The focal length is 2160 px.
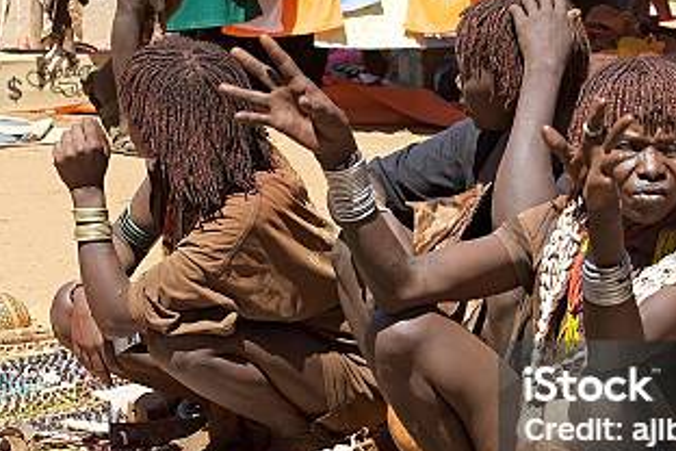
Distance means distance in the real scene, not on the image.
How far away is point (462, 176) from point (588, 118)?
4.16 ft

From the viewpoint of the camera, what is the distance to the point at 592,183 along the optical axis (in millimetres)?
3566

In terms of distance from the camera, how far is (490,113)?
15.9 feet

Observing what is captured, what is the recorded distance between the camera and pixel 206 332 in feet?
16.9

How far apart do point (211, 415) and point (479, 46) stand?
1.28 meters

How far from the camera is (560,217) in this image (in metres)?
4.20

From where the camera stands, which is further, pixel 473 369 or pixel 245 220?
pixel 245 220

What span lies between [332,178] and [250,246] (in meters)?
0.96

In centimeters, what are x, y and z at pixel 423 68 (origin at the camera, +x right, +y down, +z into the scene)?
(45, -83, 1137)

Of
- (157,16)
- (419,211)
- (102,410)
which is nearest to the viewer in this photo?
(419,211)

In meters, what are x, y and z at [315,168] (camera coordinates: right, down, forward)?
(-0.10, -0.25, 9.52)

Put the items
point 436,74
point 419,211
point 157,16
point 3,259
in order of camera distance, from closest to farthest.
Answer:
point 419,211 → point 3,259 → point 157,16 → point 436,74

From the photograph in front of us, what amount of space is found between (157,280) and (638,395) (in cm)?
158

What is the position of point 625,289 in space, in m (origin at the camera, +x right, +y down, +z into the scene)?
(0.49, 0.11, 3.68)

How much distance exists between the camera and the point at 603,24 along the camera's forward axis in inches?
439

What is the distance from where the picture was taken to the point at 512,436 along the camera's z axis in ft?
14.0

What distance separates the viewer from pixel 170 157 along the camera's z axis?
5.14 metres

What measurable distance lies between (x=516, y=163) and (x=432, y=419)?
25.0 inches

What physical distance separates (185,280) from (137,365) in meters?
0.38

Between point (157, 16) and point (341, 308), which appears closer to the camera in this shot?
point (341, 308)

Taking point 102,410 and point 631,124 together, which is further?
point 102,410

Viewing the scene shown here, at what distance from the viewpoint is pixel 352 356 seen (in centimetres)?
527

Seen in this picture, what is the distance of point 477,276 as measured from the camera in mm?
4338
